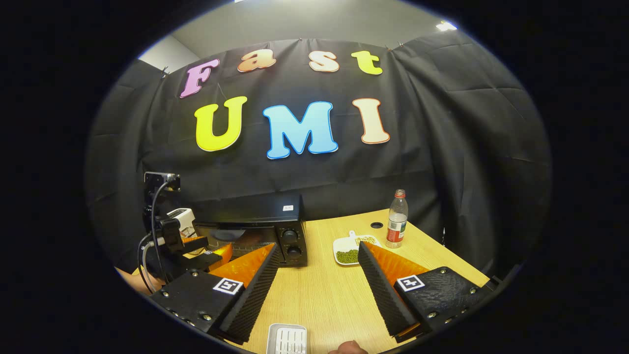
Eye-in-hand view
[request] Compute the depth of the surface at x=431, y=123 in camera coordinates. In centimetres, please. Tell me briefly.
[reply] Depth: 66.5 centimetres.
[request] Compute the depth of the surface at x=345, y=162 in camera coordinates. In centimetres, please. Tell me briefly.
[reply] Depth: 72.3 centimetres.
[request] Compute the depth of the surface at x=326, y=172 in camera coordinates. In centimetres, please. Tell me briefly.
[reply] Depth: 71.9 centimetres.
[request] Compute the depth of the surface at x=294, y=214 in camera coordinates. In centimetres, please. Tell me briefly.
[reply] Depth: 39.6 centimetres.
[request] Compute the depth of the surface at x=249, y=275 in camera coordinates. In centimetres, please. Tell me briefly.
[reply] Depth: 8.1 centimetres.
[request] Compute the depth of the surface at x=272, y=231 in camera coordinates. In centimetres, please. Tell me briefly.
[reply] Depth: 35.7 centimetres.
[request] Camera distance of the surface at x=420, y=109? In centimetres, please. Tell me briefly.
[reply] Roughly 71.7 centimetres from the viewpoint.
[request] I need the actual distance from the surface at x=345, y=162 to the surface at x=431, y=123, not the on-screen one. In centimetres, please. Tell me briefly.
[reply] ~59.0 centimetres
